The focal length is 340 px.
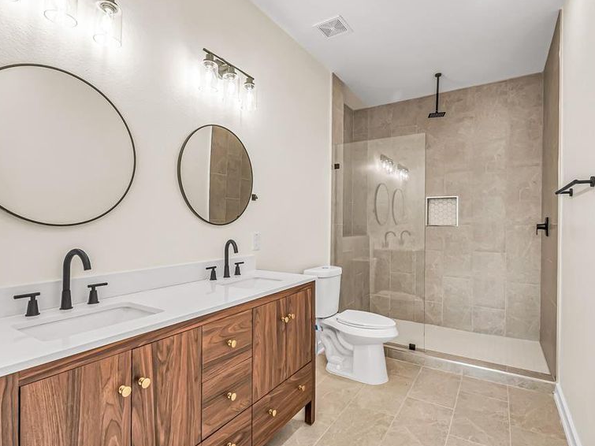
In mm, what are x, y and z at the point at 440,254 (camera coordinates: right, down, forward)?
(1545, 338, 3716)

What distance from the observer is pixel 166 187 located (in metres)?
1.67

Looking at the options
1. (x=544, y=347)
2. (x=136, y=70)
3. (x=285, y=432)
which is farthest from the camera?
(x=544, y=347)

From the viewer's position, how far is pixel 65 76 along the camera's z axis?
127 cm

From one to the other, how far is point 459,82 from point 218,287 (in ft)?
10.5

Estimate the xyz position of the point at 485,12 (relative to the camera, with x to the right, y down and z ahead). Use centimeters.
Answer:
(127, -142, 235)

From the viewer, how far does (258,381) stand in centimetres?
151

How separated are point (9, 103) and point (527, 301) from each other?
4.01 m

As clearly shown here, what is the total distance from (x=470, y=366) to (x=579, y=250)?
1339mm

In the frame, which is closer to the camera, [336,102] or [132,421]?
[132,421]

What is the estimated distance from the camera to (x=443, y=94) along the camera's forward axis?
12.2 ft

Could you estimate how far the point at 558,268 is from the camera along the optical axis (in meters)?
2.31

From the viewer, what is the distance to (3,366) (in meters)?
0.72

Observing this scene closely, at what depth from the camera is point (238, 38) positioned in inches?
83.6

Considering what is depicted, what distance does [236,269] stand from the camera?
2023 millimetres

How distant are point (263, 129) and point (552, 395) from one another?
8.72 feet

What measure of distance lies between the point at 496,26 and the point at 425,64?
626 mm

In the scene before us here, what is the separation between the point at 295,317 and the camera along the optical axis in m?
1.77

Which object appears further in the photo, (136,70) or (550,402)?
(550,402)

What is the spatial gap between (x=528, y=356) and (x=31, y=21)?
380cm

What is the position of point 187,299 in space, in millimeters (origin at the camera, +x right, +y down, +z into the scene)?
(-451, 310, 1368)

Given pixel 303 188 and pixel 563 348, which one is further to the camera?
pixel 303 188

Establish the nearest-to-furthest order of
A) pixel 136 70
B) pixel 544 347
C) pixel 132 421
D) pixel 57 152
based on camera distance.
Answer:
pixel 132 421
pixel 57 152
pixel 136 70
pixel 544 347
